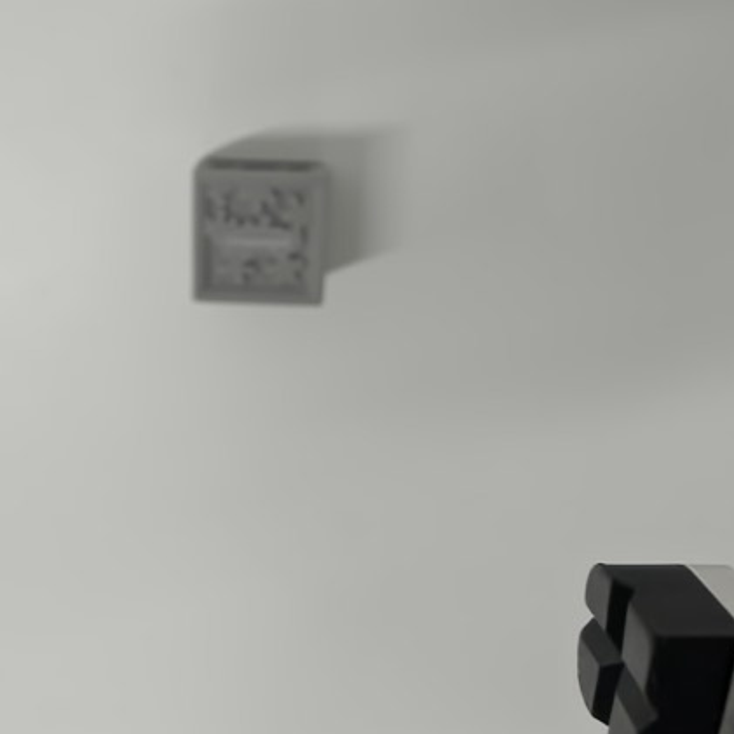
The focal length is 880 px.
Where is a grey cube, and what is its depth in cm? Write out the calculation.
Location: (258, 208)
Endpoints: (196, 228), (325, 233)
Apparent span = √((325 − 196)² + (233 − 228)²) = 129 px
Real span ≈ 5.2 cm
Distance from the camera = focal length × real span / apparent span = 880 × 5.2 / 129 = 35.5 cm
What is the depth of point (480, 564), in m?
0.45
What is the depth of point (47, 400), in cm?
43.0
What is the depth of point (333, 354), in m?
0.42
